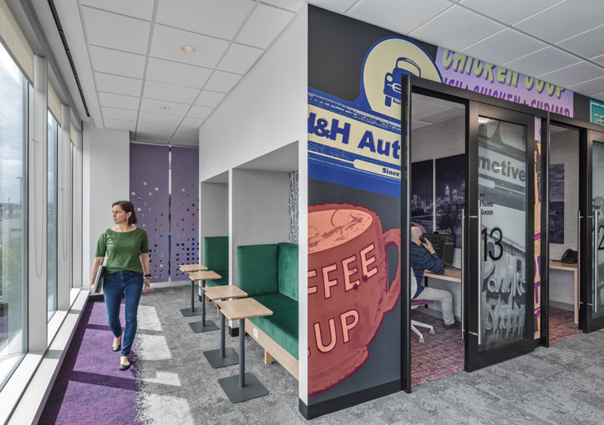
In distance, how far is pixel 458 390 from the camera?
272cm

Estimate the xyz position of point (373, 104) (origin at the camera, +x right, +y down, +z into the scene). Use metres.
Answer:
(0.57, -0.85, 2.68)

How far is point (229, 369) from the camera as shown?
312 centimetres

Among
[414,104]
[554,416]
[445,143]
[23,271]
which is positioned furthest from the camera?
[445,143]

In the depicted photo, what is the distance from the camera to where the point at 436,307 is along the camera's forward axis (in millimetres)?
4762

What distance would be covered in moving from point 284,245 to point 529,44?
123 inches

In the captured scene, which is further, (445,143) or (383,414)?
(445,143)

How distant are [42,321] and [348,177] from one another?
9.96 feet

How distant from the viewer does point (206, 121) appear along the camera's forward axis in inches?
222

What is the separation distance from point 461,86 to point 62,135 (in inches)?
200

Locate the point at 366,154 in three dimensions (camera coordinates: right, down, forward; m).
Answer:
(0.50, -0.45, 2.64)

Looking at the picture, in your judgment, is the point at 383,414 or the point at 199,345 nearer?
the point at 383,414

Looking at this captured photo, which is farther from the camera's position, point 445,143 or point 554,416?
point 445,143

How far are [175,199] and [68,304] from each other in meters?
2.86

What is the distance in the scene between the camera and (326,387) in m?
2.44

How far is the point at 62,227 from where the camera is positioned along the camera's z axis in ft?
15.2

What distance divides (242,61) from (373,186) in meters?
1.93

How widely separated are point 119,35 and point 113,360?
3018 mm

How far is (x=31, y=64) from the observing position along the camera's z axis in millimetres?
2986

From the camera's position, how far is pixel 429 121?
501 centimetres

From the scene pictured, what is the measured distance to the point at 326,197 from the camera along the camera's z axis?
8.21 feet

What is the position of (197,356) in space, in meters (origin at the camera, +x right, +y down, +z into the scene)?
(-1.05, 1.44, 3.38)

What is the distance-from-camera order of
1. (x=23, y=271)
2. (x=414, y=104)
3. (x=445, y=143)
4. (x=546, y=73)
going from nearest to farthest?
(x=23, y=271) → (x=546, y=73) → (x=414, y=104) → (x=445, y=143)
